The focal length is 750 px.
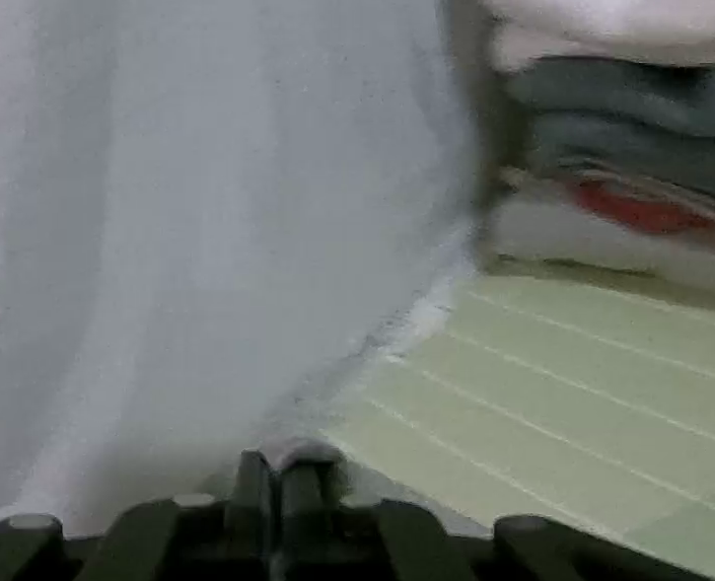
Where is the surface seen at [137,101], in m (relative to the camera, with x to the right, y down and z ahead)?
(-0.115, -0.100, 0.381)

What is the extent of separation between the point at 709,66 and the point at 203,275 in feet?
0.983

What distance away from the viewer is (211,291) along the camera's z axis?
435 millimetres

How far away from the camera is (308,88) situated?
0.449 metres

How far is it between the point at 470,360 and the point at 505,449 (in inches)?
3.40

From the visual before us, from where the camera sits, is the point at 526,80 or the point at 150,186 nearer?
the point at 150,186

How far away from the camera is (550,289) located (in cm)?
52.4

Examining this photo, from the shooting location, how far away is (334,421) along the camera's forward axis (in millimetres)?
516

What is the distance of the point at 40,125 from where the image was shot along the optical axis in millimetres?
350

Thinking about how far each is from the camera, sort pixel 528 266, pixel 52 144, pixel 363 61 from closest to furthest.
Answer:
pixel 52 144 < pixel 363 61 < pixel 528 266

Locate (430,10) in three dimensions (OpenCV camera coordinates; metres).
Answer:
(0.053, -0.192, 0.496)

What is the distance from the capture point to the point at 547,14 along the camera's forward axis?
1.342 feet

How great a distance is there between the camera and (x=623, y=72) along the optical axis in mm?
393

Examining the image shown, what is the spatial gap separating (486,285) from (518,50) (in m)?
0.174

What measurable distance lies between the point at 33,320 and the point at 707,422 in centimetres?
36.3

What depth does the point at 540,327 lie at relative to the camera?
0.500m

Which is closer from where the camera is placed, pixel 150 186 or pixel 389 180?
pixel 150 186

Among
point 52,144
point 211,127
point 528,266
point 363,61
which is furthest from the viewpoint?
point 528,266

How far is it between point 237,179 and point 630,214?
0.237 metres

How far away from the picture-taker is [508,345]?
19.70 inches

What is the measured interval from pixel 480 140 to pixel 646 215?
160 mm

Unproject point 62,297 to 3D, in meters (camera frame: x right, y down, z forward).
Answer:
(-0.154, 0.004, 0.375)

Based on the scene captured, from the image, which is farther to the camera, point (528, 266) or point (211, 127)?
point (528, 266)
